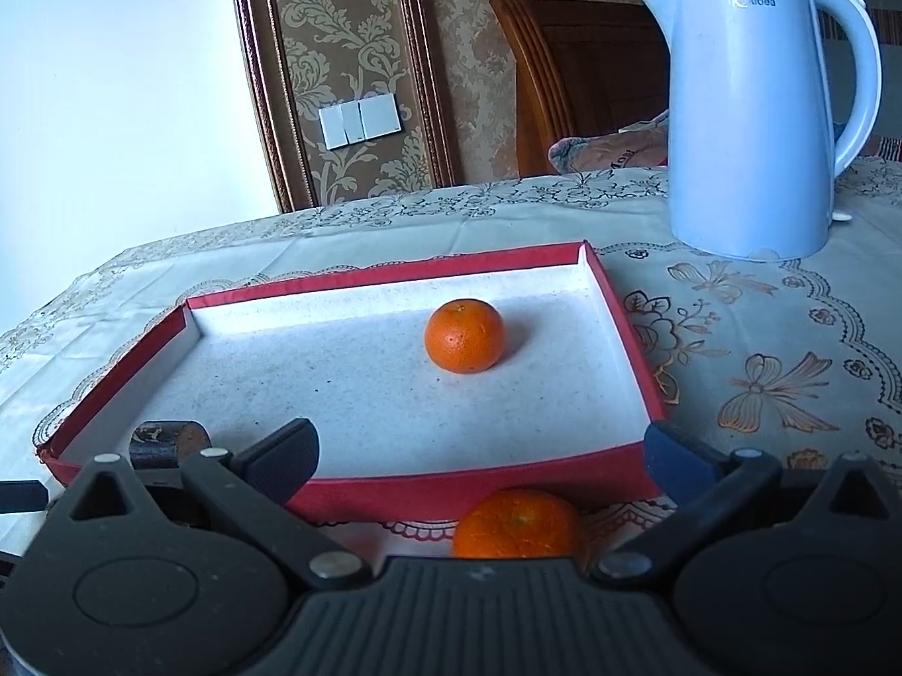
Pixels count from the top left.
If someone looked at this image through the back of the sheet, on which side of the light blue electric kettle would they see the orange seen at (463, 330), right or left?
Right.
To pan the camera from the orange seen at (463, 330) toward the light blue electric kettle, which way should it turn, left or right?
Right.
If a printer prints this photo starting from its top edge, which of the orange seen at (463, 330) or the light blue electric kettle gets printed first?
The light blue electric kettle.
